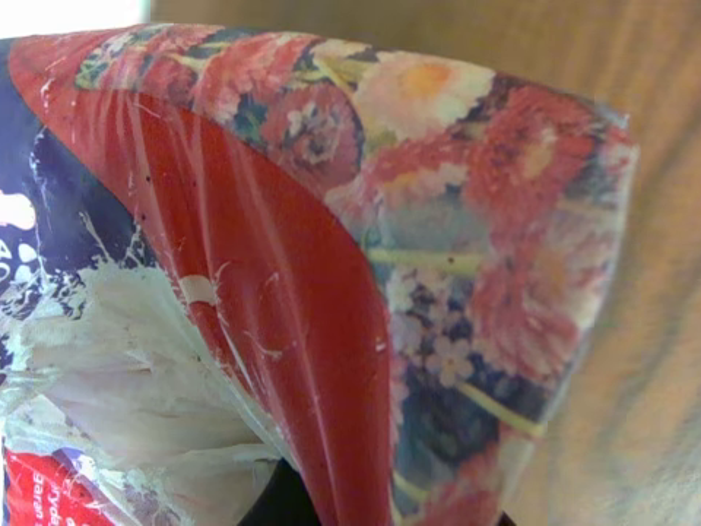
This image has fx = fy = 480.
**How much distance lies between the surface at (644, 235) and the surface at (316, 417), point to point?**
16.3 cm.

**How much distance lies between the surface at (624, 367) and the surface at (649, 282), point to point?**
3.5 cm.

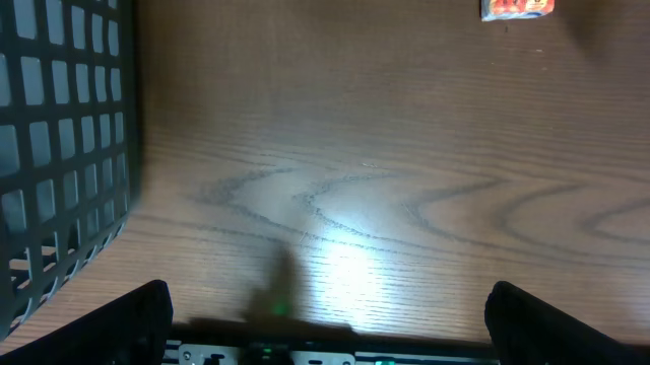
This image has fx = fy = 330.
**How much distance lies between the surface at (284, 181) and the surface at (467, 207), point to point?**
19.6 cm.

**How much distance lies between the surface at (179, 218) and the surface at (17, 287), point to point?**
17.3 cm.

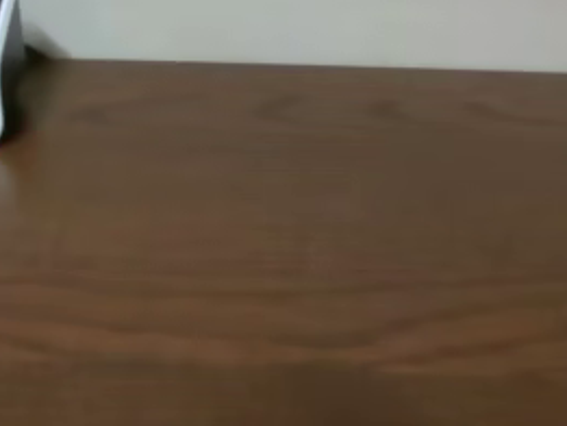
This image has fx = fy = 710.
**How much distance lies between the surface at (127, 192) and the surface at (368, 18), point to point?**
27.1 cm.

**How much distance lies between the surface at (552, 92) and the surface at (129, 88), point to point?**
34.8 cm.

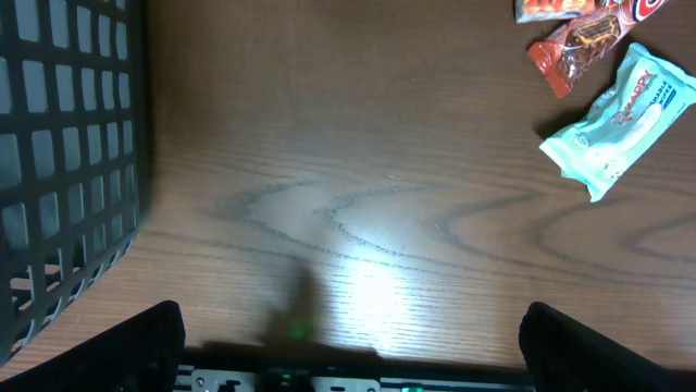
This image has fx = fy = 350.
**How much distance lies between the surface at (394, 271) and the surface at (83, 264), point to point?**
26.5 cm.

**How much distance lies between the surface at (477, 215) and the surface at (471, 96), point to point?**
11.4 cm.

